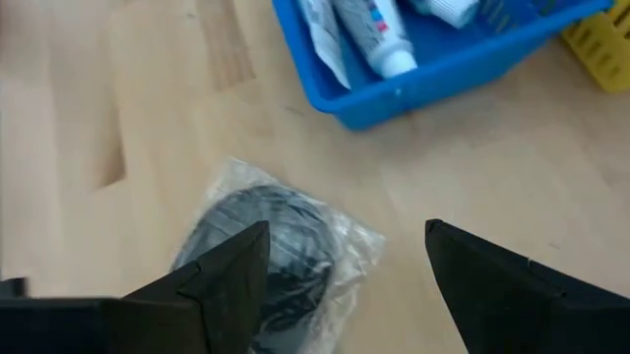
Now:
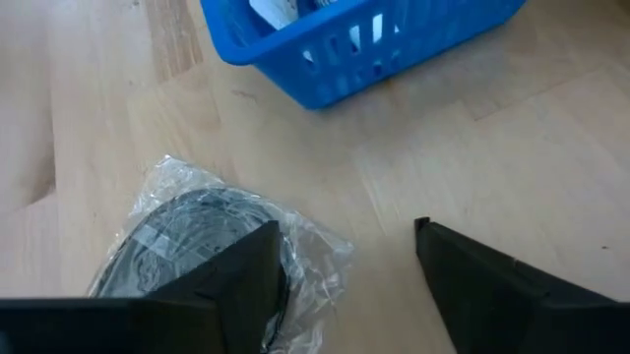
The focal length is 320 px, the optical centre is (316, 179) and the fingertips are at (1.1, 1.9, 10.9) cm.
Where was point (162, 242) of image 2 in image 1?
[233, 225]
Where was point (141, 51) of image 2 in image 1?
[198, 61]
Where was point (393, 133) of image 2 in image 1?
[411, 152]
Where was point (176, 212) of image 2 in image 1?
[241, 202]
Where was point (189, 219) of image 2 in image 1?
[253, 208]
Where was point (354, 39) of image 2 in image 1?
[397, 94]
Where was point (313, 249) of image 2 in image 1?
[351, 236]
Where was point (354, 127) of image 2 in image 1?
[381, 145]
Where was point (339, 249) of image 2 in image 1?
[369, 238]
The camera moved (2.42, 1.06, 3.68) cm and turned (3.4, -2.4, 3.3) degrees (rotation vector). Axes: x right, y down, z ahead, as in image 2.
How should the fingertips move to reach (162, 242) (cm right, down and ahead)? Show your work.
In image 1: (233, 225)
Lens distortion: small
Without the rotation = (233, 225) rotated by (-3.4, 2.4, -3.3) degrees = (250, 248)
Shift in x = 250 − 162 = 88 px
Pixels from centre = 250 − 316 = -66 px
Depth = (focal length × move right − pixels from centre × move ahead) / shift = (320 × 2.42 − (-66) × 3.68) / 88 = (774.4 − (-242.88)) / 88 = 1017.28 / 88 = 11.6 cm
Right of the camera = (x − centre x) × depth / focal length = (162 − 316) × 11.6 / 320 = -5.6 cm
Down from the camera = (y − centre y) × depth / focal length = (242 − 179) × 11.6 / 320 = 2.3 cm
From the fingertips = (right, down, depth) − fingertips = (-5.6, 2.3, 11.6) − (1.1, 1.9, 10.9) = (-6.7, 0.4, 0.7) cm
Between the fingers? no
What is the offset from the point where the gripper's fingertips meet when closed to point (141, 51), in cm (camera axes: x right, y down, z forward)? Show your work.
In image 1: (198, 61)
Lens distortion: small
Without the rotation = (198, 61) rotated by (-3.4, 2.4, -3.3) degrees = (209, 90)
Shift in x = 209 − 141 = 68 px
Pixels from centre = 209 − 316 = -107 px
Depth = (focal length × move right − pixels from centre × move ahead) / shift = (320 × 2.42 − (-107) × 3.68) / 68 = (774.4 − (-393.76)) / 68 = 1168.16 / 68 = 17.2 cm
Right of the camera = (x − centre x) × depth / focal length = (141 − 316) × 17.2 / 320 = -9.4 cm
Down from the camera = (y − centre y) × depth / focal length = (51 − 179) × 17.2 / 320 = -6.9 cm
From the fingertips = (right, down, depth) − fingertips = (-9.4, -6.9, 17.2) − (1.1, 1.9, 10.9) = (-10.5, -8.8, 6.3) cm
Between the fingers? no
